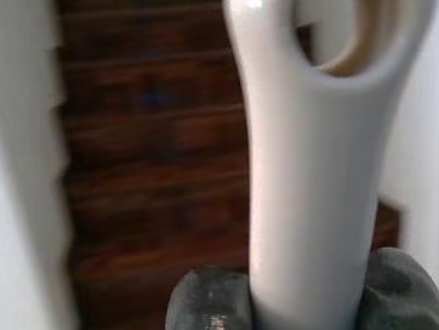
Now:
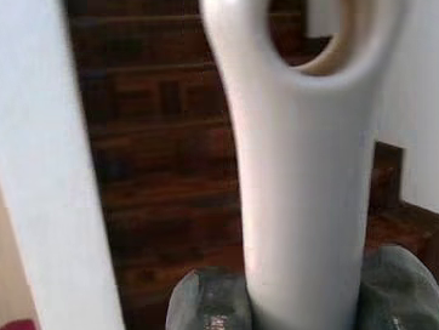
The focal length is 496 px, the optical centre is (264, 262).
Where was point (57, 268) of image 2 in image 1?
out of view
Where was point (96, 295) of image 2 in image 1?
[12, 282]
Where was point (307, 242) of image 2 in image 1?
moved
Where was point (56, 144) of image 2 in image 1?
out of view
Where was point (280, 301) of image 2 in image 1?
moved
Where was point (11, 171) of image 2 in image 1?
out of view
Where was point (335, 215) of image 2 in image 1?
moved
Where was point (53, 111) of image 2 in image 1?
out of view
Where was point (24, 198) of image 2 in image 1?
out of view
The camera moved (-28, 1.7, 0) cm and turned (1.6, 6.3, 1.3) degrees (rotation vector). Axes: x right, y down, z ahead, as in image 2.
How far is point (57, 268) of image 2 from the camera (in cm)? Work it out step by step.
Same point in image 1: out of view, so can't triangulate
Depth ≈ 84.7 cm
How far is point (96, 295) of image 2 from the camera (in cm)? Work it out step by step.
Same point in image 1: (12, 282)
Lens distortion: small
Without the rotation = (12, 282) rotated by (-1.6, -6.3, -1.3) degrees = (-61, 304)
Shift in x = -61 − 96 = -157 px
Pixels from centre = -61 − 264 = -325 px
Depth = (focal length × move right − pixels from centre × move ahead) / shift = (496 × (-28) − (-325) × 0) / (-157) = (-13888 − 0) / (-157) = -13888 / (-157) = 88.5 cm
